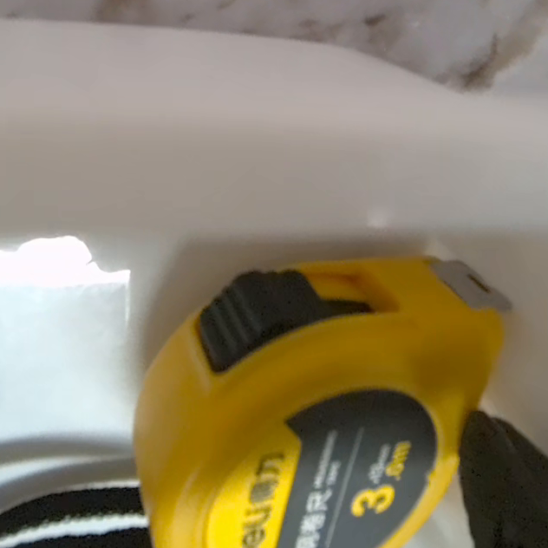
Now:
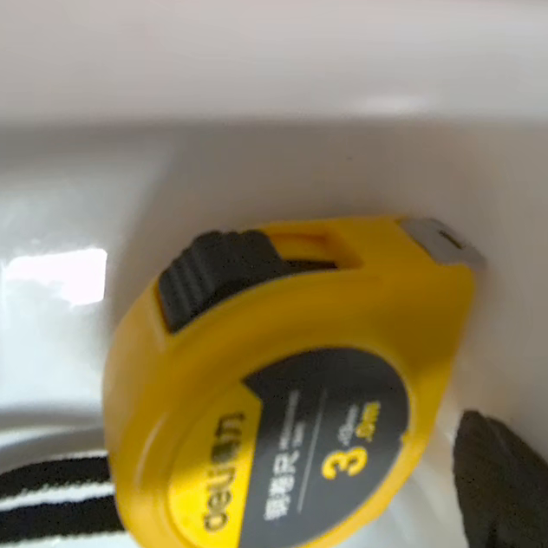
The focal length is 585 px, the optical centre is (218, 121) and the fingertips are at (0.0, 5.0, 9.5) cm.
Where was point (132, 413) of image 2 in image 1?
[172, 451]
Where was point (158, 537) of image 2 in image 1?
out of view
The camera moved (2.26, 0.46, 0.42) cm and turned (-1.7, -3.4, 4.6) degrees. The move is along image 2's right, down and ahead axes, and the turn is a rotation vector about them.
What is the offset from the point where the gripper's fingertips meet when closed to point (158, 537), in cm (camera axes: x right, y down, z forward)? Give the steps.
Same point in image 1: out of view, so can't triangulate
Depth by eye ≈ 9.0 cm
Right of the camera ≈ -0.9 cm
Down from the camera ≈ 6.0 cm
Offset = (right, down, depth) - fingertips = (-0.9, 6.0, 9.0) - (0.0, 5.0, 9.5) = (-0.9, 1.0, -0.5) cm
Between the fingers? yes
